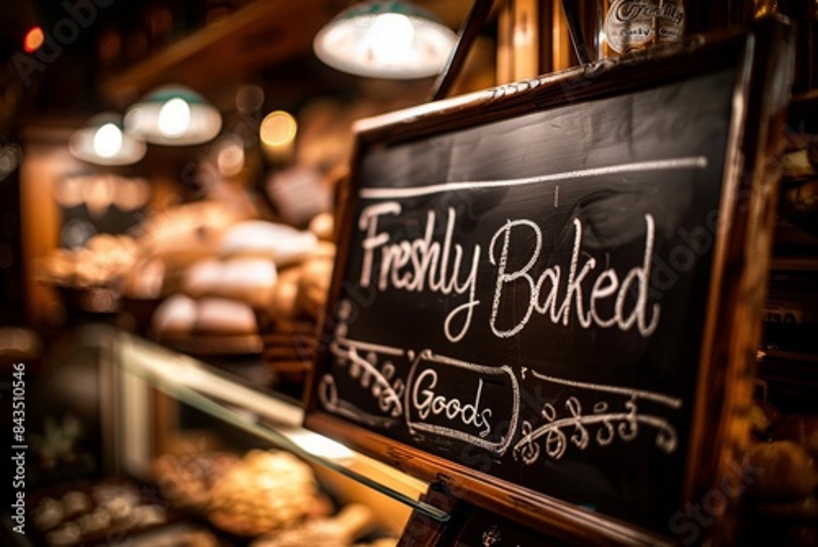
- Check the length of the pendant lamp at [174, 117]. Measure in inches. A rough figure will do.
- About 11 in.
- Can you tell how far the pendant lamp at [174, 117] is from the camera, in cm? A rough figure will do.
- About 248 cm.
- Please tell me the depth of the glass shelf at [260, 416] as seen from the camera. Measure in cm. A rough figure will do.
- About 144 cm.
